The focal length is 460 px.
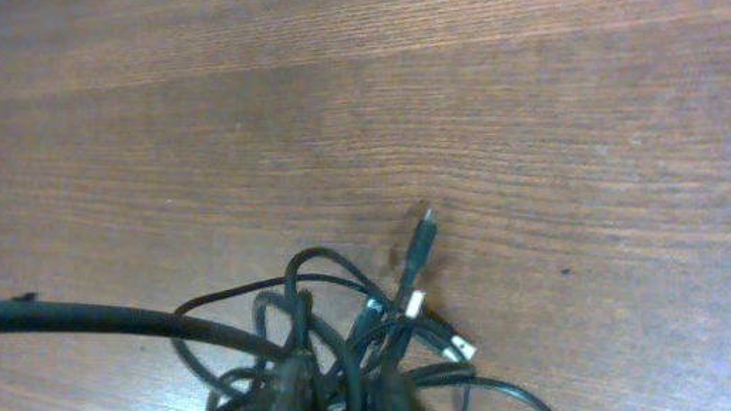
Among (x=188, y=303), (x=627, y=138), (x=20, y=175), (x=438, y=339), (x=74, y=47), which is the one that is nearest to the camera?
(x=627, y=138)

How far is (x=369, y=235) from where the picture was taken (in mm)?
259

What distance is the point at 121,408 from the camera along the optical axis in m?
0.330

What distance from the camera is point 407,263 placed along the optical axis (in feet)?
0.819

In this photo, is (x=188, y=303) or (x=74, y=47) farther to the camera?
(x=74, y=47)

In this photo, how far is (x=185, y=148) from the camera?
308mm

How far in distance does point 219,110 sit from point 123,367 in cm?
20.3

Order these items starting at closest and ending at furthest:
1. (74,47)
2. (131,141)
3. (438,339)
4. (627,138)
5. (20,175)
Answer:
(627,138)
(438,339)
(131,141)
(74,47)
(20,175)

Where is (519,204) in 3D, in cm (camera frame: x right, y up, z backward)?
(7.6, 0.1, -23.1)

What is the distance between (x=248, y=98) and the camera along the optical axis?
0.290 m

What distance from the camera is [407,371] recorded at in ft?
0.822

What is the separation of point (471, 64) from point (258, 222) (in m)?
0.154

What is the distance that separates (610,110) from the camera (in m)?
0.217

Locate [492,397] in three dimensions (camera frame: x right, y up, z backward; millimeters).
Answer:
(64, -97, -234)

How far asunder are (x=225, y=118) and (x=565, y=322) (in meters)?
0.229

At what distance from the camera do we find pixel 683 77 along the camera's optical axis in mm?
207

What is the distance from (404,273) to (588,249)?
0.090 metres

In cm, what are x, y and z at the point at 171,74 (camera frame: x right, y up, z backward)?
(-13.5, 9.1, -31.4)

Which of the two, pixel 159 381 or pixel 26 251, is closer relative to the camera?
pixel 159 381

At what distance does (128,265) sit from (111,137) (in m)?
0.096

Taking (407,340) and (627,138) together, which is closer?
(627,138)

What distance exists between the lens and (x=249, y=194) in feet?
0.948

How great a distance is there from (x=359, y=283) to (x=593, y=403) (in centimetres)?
12.8
